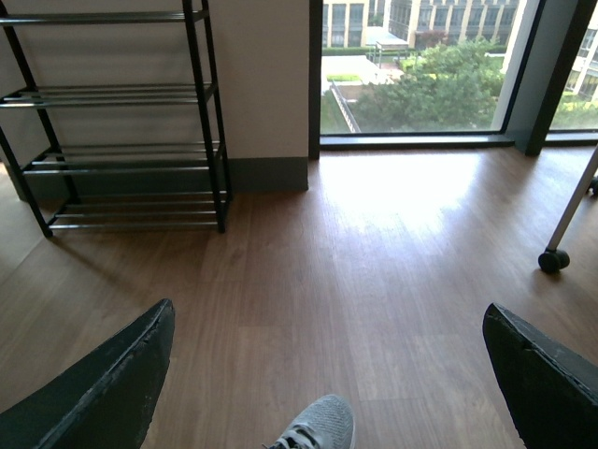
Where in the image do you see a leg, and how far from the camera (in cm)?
(553, 259), 85.6 centimeters
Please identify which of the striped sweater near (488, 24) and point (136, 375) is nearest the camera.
Not in frame.
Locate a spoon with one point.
No spoon visible.
